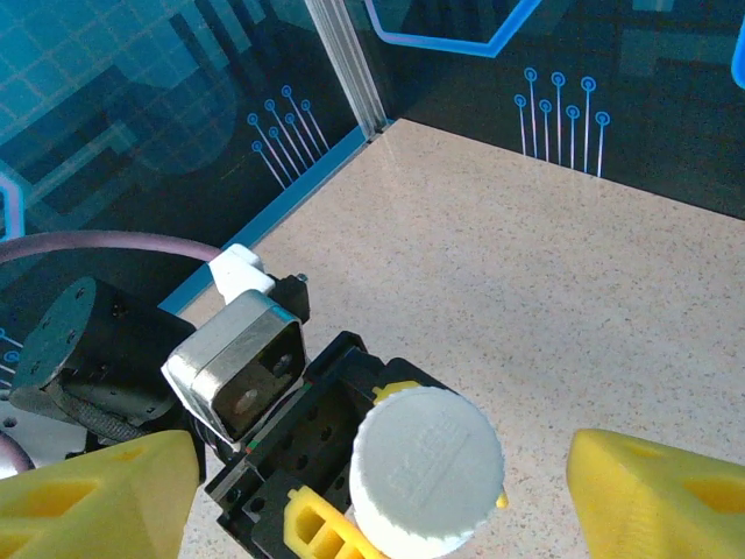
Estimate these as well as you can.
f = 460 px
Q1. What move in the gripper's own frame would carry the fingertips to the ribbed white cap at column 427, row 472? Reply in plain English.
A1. Looks like 0.013 m to the right, 0.025 m down and 0.017 m forward.

